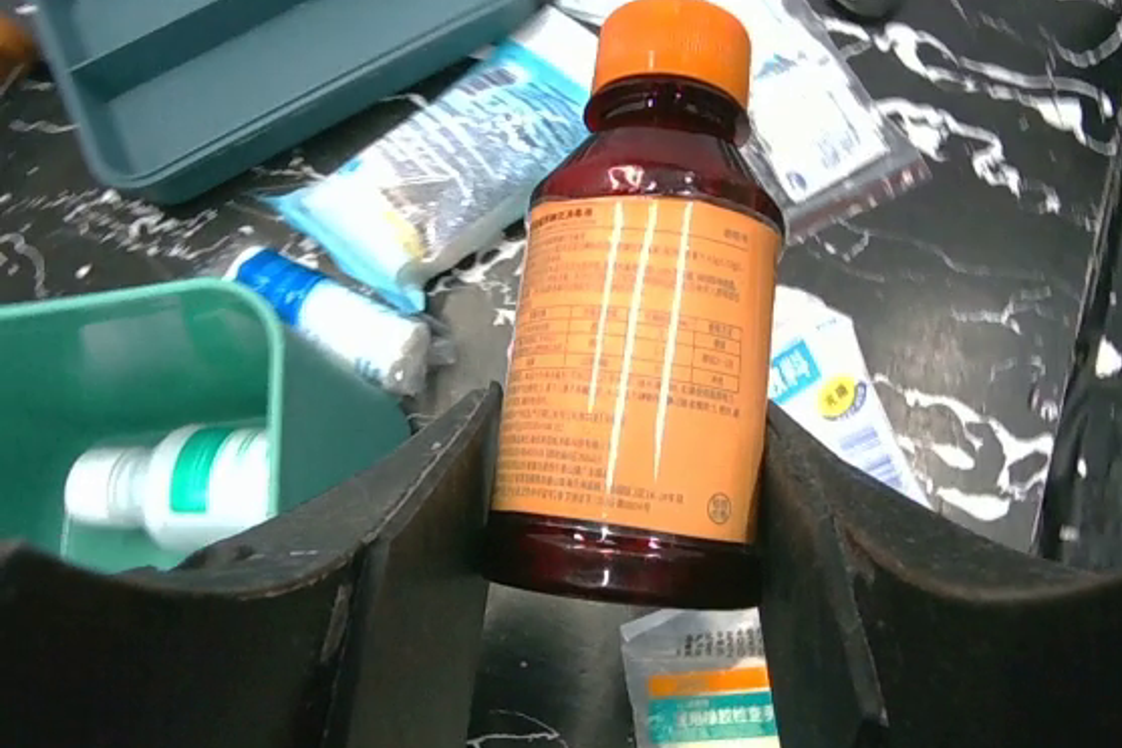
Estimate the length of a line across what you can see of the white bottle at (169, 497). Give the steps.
Real size ≈ 4.0 cm
Edge pixels: (169, 434), (169, 549)
Size in the image = 549 - 434 = 115 px
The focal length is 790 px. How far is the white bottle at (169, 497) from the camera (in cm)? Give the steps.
Distance from the camera = focal length * real size / size in the image = 790 * 4.0 / 115 = 27.5 cm
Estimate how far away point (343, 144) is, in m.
0.363
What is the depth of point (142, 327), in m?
0.223
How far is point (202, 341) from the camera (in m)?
0.236
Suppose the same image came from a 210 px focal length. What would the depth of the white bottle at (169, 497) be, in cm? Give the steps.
Distance from the camera = focal length * real size / size in the image = 210 * 4.0 / 115 = 7.3 cm
